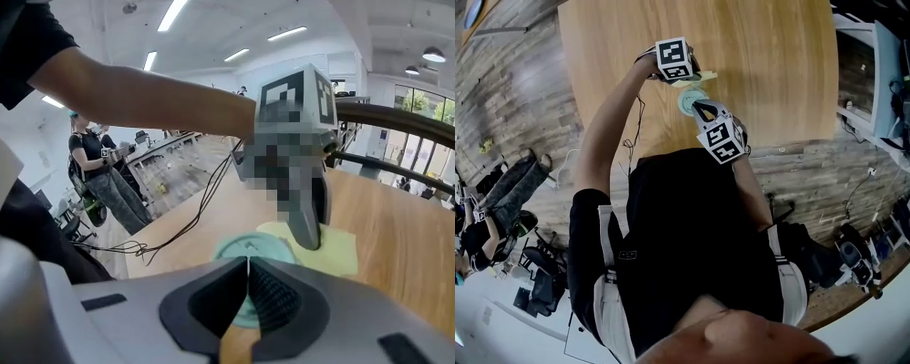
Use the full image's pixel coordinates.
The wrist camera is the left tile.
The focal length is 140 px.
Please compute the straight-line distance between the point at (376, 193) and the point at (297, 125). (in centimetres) 47.4 cm
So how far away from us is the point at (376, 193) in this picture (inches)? Roughly 11.5 in.
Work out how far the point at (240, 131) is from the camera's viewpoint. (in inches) That's 7.0 in.
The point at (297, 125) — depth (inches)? Around 3.9 in.
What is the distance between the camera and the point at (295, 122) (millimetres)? Depth: 100 mm.
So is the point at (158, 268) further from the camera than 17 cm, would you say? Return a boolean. true
